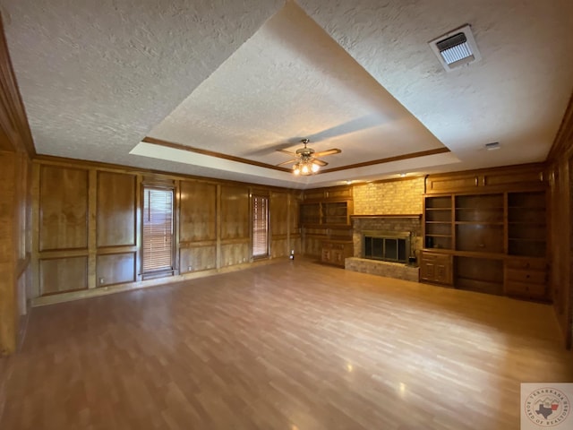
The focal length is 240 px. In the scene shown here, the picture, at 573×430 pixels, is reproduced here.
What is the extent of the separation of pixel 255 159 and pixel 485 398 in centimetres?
506

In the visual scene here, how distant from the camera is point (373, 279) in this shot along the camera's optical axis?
599 cm

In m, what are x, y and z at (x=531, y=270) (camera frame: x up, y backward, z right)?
(-1.03, -4.53, 4.59)

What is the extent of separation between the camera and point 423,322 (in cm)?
351

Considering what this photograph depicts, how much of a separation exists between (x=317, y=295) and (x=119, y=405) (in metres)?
3.43

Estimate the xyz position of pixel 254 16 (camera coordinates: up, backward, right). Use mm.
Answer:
(998, -1215, -160)

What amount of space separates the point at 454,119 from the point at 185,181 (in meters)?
5.49

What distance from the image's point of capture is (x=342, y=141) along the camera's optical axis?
4.20 m

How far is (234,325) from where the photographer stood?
135 inches

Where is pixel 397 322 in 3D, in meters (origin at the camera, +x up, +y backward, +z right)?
(-1.57, -3.51, 1.61)

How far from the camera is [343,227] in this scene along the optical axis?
803cm

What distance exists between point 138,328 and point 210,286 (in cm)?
210

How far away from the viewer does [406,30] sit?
4.28 ft

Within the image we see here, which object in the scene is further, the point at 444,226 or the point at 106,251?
the point at 444,226

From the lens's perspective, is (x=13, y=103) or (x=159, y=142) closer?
(x=13, y=103)

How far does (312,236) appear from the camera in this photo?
9062 mm

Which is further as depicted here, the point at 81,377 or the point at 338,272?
the point at 338,272

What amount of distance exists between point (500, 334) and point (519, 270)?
7.34 ft

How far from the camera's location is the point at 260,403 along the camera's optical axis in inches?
78.2

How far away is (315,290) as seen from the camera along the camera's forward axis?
5.07 metres

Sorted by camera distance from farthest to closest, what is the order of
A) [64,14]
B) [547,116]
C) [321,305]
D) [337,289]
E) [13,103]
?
[337,289]
[321,305]
[547,116]
[13,103]
[64,14]

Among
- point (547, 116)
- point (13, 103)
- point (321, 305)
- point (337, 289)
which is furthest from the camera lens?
point (337, 289)

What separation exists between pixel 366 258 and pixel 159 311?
5508 millimetres
